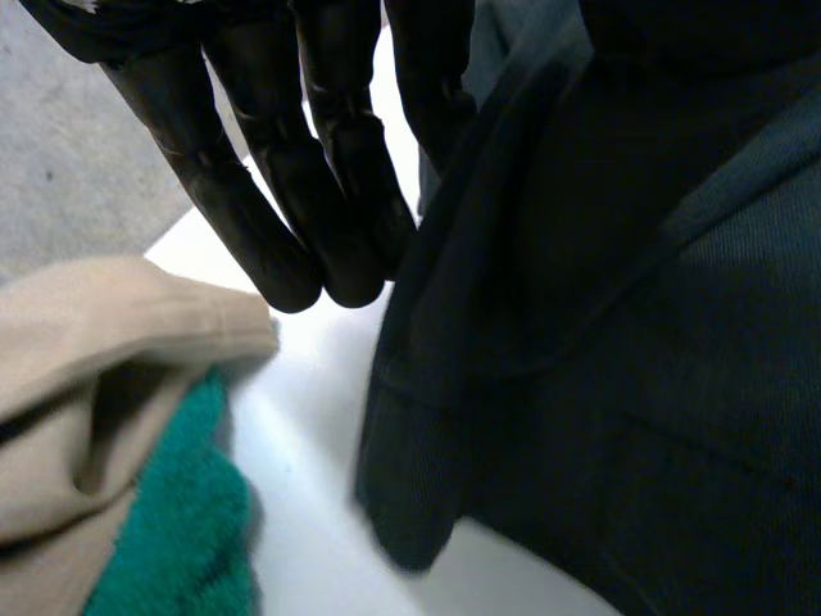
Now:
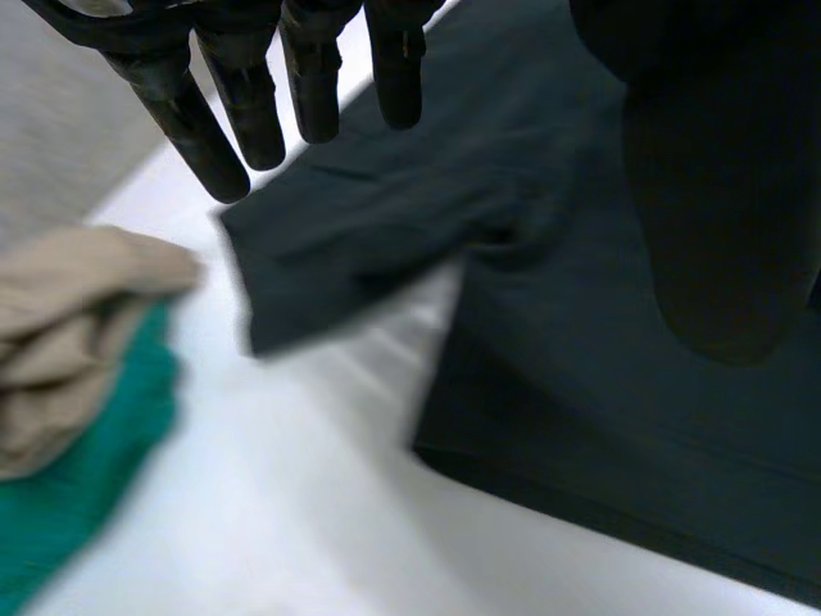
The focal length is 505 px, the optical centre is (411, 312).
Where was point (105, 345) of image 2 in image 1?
[115, 465]
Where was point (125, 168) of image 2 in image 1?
[159, 220]
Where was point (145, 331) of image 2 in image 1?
[187, 433]
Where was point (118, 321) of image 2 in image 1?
[140, 418]
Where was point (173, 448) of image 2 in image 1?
out of view
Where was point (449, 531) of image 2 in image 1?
out of view
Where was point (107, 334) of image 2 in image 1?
[117, 443]
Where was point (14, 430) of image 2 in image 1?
out of view
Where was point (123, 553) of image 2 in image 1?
out of view
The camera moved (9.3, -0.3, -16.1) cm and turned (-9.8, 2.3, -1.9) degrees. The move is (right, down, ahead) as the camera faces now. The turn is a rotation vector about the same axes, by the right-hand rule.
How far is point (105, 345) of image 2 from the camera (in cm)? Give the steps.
Match in image 1: (115, 465)
Lens distortion: small
Corrected for the turn = (115, 465) rotated by (9.8, -2.3, 1.9) degrees = (95, 367)
Shift in y = 367 - 345 = 22 px
Pixels from centre = 367 - 312 = 55 px
Depth = (focal length * move down - pixels from centre * move ahead) / shift = (505 * (-0.3) - 55 * (-16.1)) / 22 = (-151.5 - (-885.5)) / 22 = 734 / 22 = 33.4 cm
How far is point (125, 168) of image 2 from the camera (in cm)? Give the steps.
Match in image 1: (159, 220)
Lens distortion: small
Corrected for the turn = (159, 220) rotated by (9.8, -2.3, 1.9) degrees = (125, 114)
Shift in y = 114 - 168 = -54 px
Pixels from centre = 114 - 312 = -198 px
Depth = (focal length * move down - pixels from centre * move ahead) / shift = (505 * (-0.3) - (-198) * (-16.1)) / (-54) = (-151.5 - 3187.8) / (-54) = -3339.3 / (-54) = 61.8 cm
